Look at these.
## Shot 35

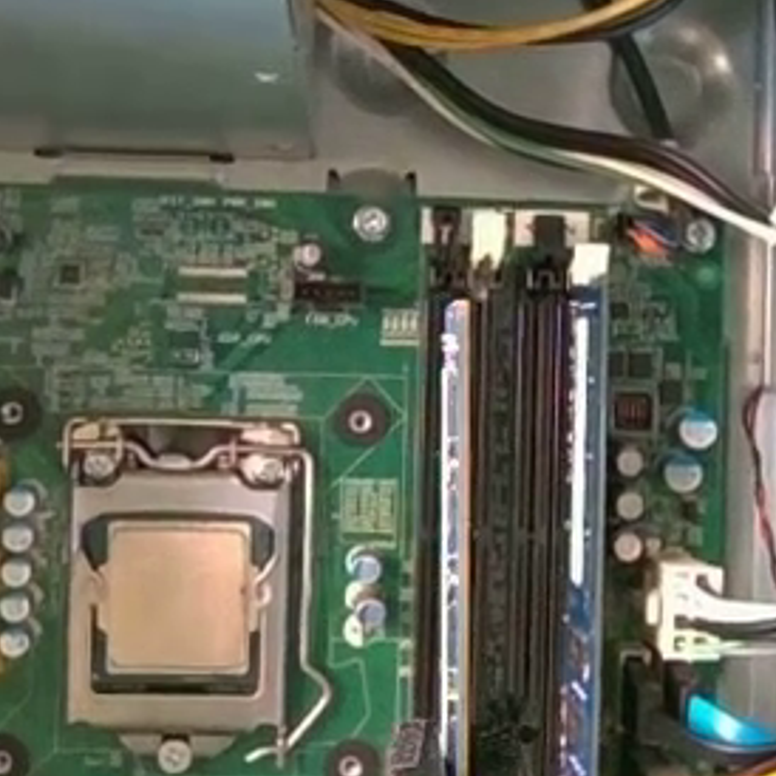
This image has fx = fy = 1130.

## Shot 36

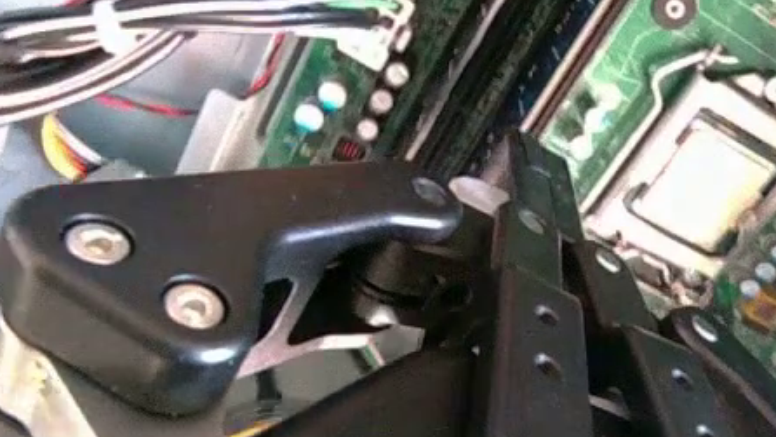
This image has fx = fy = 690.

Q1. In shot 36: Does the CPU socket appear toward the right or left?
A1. Right

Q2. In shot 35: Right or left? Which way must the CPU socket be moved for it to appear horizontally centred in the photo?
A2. Right

